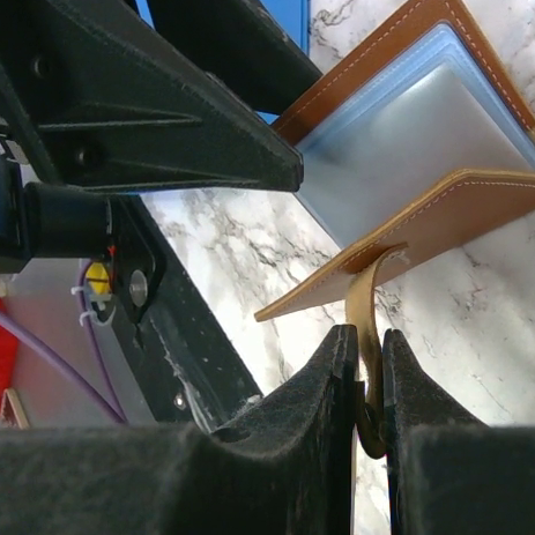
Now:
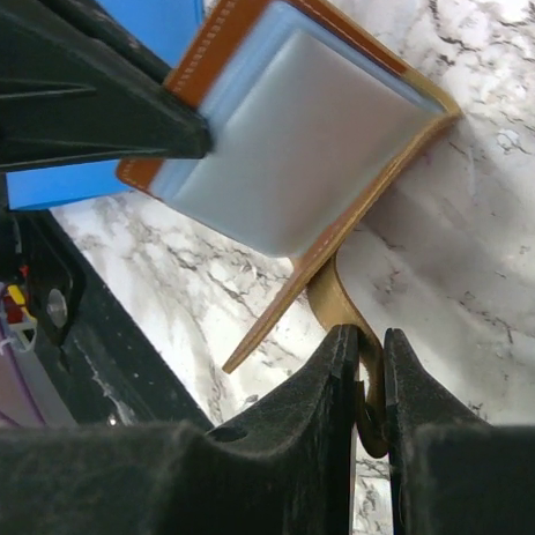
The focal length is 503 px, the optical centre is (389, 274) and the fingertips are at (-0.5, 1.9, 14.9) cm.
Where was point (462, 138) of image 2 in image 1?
out of view
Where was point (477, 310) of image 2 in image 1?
out of view
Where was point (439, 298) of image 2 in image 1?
[520, 320]
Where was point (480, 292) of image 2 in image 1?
out of view
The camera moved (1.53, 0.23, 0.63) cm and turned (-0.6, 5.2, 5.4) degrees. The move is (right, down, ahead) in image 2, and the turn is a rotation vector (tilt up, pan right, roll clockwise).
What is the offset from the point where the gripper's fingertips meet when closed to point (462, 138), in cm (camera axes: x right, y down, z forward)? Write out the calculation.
Match in image 1: out of view, so can't triangulate
Depth: about 18.0 cm
Right of the camera = (x - centre x) * depth / focal length = (462 - 389) * 18.0 / 503 = 2.6 cm
Down from the camera = (y - centre y) * depth / focal length = (138 - 274) * 18.0 / 503 = -4.9 cm
Offset = (right, down, depth) - fingertips = (2.6, -4.9, 18.0) - (-0.5, 1.9, 14.9) = (3.1, -6.8, 3.1) cm
Is that point where the fingertips would close? no
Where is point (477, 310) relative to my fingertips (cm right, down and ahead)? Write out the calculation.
Match in image 1: out of view, so can't triangulate
Depth: about 18.3 cm
Right of the camera = (x - centre x) * depth / focal length = (477 - 389) * 18.3 / 503 = 3.2 cm
Down from the camera = (y - centre y) * depth / focal length = (310 - 274) * 18.3 / 503 = 1.3 cm
Offset = (right, down, depth) - fingertips = (3.2, 1.3, 18.3) - (-0.5, 1.9, 14.9) = (3.7, -0.6, 3.4) cm
Is that point where the fingertips would close? no
